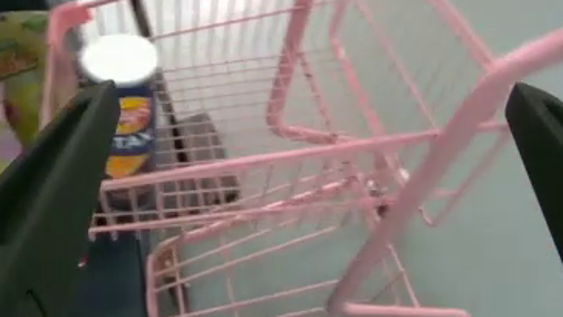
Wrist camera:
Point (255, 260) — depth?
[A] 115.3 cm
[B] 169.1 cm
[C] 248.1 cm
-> [A] 115.3 cm
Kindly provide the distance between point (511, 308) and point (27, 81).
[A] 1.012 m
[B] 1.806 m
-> [A] 1.012 m
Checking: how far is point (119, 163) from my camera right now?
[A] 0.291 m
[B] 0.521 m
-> [B] 0.521 m
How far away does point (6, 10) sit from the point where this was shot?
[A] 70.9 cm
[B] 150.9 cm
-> [A] 70.9 cm
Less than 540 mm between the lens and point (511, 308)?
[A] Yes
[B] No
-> [B] No
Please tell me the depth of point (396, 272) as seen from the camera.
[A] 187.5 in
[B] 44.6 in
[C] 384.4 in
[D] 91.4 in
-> [B] 44.6 in
